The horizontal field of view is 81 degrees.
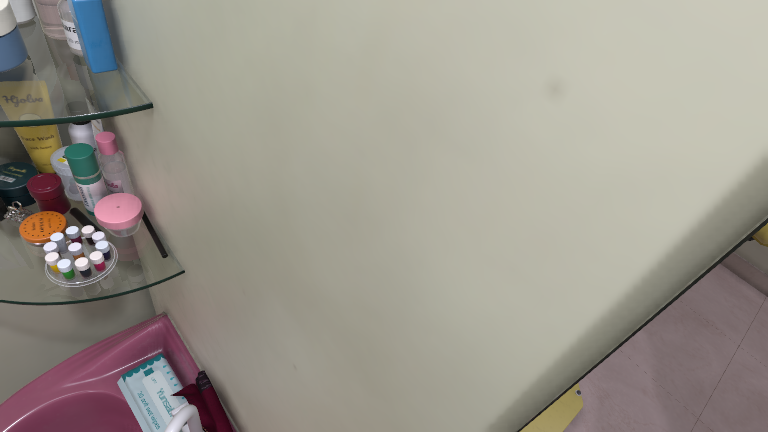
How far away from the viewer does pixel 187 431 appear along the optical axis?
0.688 metres

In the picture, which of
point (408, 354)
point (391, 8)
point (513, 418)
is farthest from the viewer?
point (408, 354)

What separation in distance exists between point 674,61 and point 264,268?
28.8 cm

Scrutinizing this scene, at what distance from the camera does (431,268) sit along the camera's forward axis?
17.8cm

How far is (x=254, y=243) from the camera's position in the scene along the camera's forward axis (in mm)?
325

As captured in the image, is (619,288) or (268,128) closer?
(619,288)

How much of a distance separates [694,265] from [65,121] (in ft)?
1.375

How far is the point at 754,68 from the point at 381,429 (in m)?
0.260

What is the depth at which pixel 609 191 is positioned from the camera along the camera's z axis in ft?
0.365

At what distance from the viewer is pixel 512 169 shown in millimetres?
131

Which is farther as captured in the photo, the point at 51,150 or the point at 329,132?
the point at 51,150

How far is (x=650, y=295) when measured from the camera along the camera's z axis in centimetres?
11.3

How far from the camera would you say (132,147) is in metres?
0.520

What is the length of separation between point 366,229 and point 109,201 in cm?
49.0

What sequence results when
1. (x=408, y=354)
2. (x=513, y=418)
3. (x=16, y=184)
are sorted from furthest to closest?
(x=16, y=184), (x=408, y=354), (x=513, y=418)

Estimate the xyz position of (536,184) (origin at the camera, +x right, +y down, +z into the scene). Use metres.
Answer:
(0.043, -0.009, 0.127)

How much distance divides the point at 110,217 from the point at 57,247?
0.204ft

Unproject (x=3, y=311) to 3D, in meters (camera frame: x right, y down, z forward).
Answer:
(-0.613, 0.154, 0.724)

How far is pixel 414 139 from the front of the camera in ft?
0.516

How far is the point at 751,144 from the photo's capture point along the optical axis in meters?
0.087

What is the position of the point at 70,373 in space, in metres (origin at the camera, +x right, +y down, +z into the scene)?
(-0.533, 0.268, 0.764)

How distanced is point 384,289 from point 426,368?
1.63 inches

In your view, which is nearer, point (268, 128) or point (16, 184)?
point (268, 128)
